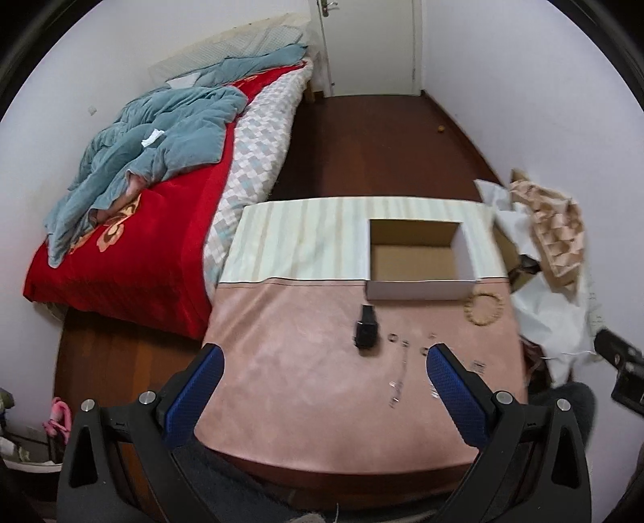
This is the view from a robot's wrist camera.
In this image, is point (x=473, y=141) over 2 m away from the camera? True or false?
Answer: false
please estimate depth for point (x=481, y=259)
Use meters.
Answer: 0.417 m
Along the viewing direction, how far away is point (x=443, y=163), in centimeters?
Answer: 124.1 cm
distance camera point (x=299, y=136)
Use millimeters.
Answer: 1528 mm
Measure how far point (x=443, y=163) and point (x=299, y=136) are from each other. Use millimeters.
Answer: 974 mm
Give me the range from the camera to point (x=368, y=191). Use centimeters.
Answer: 116.6 cm
